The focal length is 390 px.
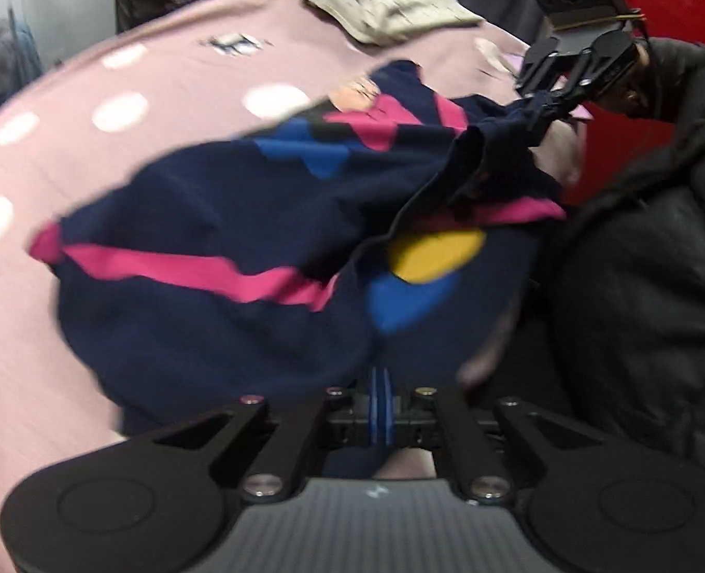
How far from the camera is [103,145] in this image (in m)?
0.308

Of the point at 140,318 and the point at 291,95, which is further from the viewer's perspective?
the point at 291,95

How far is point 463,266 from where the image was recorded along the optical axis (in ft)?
0.853

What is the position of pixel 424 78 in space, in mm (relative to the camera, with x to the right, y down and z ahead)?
(84, -251, 410)

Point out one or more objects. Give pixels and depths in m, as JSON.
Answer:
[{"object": "small navy garment", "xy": [206, 238], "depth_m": 0.222}, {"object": "beige folded cloth", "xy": [388, 5], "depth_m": 0.410}, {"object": "pink dotted bedspread", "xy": [61, 166], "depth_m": 0.285}]

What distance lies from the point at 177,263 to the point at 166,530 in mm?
179

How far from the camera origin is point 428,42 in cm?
43.9

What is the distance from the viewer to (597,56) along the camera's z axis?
21.5 cm

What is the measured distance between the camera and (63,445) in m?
0.154

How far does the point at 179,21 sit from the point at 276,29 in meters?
0.175

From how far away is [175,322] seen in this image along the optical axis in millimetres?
184

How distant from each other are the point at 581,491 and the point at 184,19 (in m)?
0.703

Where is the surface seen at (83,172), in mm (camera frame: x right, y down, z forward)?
(-253, -105, 283)

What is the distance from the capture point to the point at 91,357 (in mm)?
171

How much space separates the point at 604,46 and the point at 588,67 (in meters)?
0.030

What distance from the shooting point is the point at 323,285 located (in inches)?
9.35

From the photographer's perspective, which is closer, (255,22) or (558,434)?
(558,434)

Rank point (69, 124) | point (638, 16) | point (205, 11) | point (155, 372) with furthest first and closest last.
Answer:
point (205, 11), point (69, 124), point (638, 16), point (155, 372)
